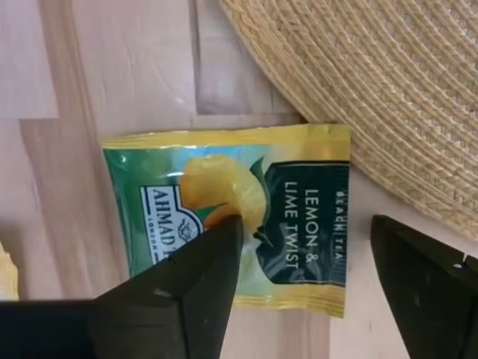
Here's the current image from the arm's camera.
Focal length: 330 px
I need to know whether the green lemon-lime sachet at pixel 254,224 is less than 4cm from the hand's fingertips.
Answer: yes
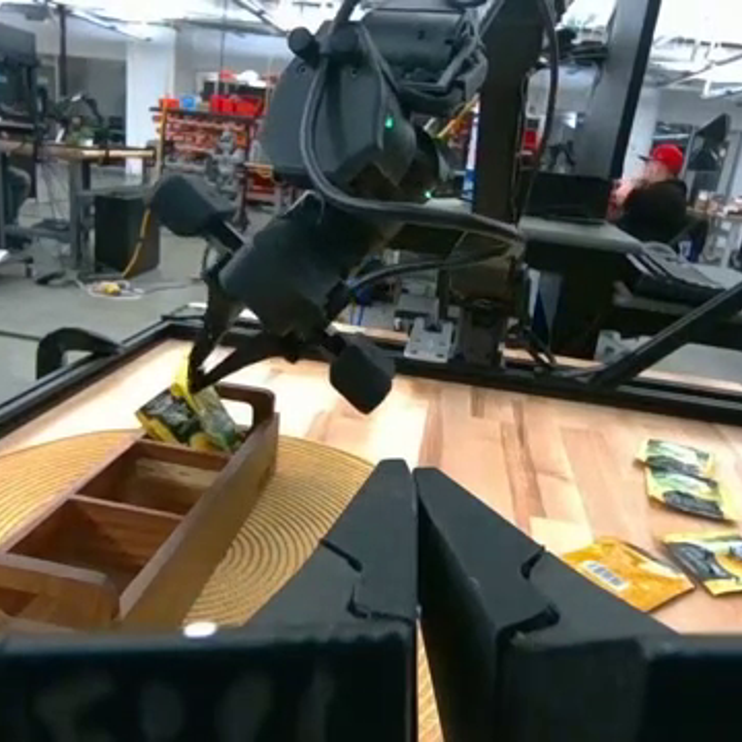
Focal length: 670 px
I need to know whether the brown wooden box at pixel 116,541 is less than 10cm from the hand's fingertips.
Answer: no
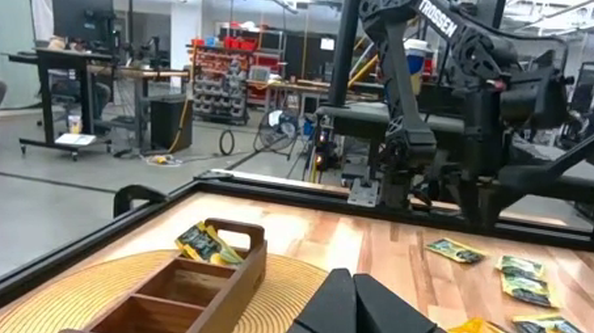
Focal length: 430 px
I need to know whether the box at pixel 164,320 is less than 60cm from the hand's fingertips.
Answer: yes
